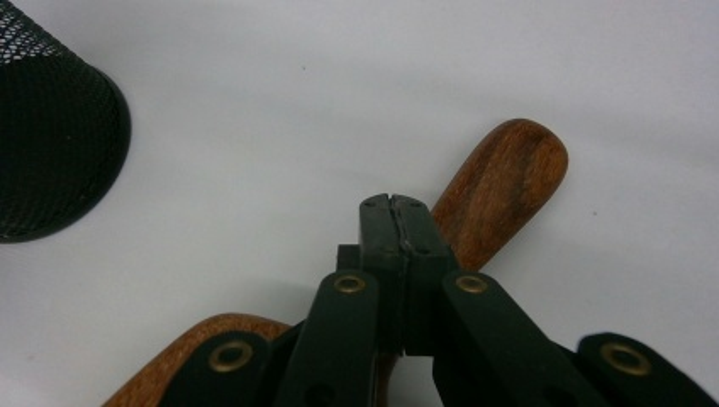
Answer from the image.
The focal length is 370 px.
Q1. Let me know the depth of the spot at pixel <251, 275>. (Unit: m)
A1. 0.134 metres

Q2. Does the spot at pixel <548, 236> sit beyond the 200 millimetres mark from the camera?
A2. nope

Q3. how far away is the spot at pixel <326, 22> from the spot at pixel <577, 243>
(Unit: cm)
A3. 13.5 centimetres

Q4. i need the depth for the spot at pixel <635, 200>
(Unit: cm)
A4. 13.2 centimetres

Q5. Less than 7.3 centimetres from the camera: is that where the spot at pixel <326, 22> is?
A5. nope

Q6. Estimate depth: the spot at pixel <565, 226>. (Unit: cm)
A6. 13.1 centimetres

